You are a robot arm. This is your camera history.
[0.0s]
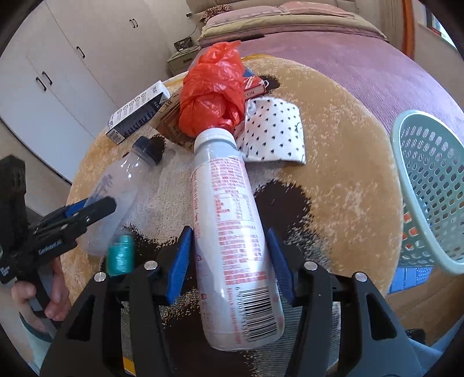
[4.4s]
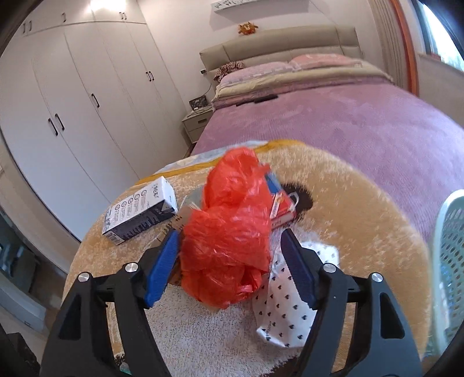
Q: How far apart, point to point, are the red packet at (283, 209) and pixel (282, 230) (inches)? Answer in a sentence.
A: I get 0.9 in.
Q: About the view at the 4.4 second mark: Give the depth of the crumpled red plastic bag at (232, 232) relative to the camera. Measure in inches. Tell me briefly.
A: Maybe 4.4 in.
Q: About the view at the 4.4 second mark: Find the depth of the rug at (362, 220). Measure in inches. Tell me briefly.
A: Around 5.6 in.
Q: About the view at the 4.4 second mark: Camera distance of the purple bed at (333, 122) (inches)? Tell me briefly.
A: Approximately 26.4 in.
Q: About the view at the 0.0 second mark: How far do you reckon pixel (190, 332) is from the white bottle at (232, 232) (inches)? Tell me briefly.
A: Around 4.3 in.
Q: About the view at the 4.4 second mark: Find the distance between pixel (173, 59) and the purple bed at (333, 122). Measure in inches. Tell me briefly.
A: 80.5 in or so.
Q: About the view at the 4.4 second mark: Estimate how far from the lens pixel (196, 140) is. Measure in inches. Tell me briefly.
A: Looks like 81.3 in.
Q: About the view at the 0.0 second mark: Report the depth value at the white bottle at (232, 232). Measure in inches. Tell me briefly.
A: Roughly 4.1 in from the viewpoint.
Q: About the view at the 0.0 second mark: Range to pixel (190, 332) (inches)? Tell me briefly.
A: Roughly 4.6 in from the viewpoint.
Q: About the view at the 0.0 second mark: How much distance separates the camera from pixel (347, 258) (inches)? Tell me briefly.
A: Roughly 4.3 in.
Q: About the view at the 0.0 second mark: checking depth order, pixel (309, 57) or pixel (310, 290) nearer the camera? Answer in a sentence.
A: Pixel (310, 290) is closer to the camera.
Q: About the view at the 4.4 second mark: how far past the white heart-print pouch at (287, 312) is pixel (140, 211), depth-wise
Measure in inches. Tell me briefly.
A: 5.1 in farther.
